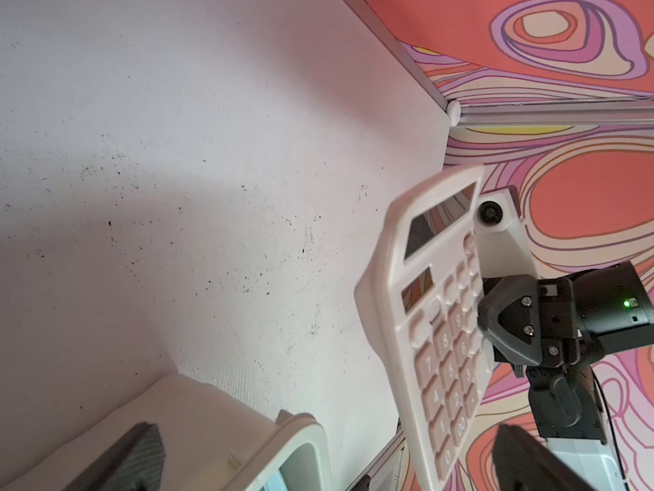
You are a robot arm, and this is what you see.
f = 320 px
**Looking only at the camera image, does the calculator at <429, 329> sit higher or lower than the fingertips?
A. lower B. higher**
B

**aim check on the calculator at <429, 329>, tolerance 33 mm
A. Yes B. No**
B

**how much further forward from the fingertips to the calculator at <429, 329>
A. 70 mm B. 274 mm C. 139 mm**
A

